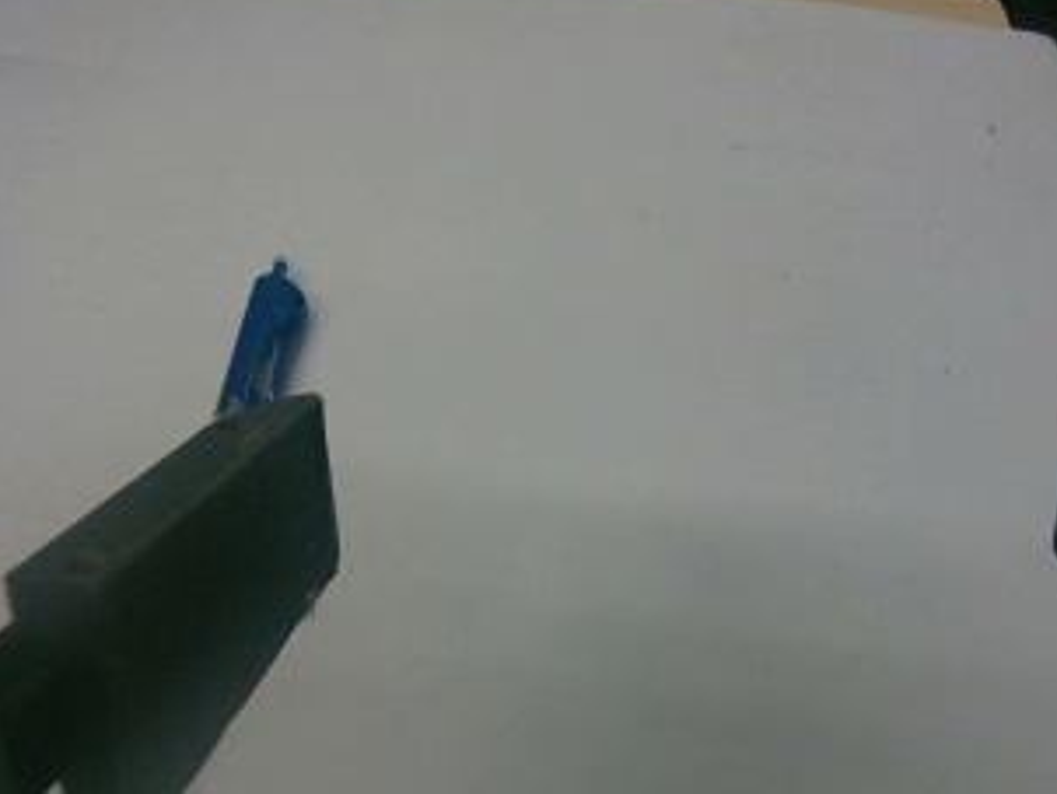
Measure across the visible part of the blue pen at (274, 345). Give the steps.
Actual size ≈ 1.5 cm
Edge pixels: (238, 334), (295, 351)
Size in the image = √((295 − 238)² + (351 − 334)²) = 59 px
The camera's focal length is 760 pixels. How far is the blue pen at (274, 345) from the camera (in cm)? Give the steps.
Depth = focal length × actual size / size in the image = 760 × 1.5 / 59 = 19.3 cm
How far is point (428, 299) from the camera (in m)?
0.225
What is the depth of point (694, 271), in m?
0.238
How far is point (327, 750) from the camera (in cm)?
14.8
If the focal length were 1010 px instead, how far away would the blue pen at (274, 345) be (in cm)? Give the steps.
Depth = focal length × actual size / size in the image = 1010 × 1.5 / 59 = 25.7 cm
